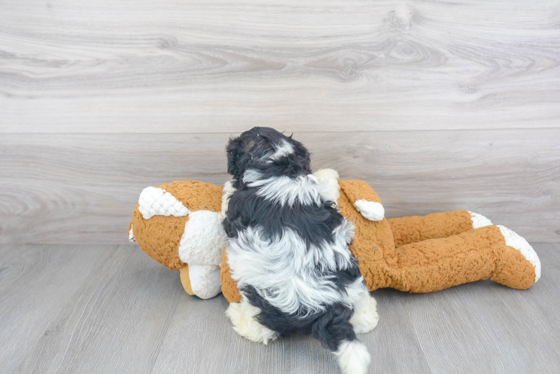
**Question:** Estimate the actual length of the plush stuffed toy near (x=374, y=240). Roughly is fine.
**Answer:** Somewhere around 58 centimetres.

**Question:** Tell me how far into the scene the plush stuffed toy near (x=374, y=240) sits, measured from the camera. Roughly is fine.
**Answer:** 71 centimetres or so.

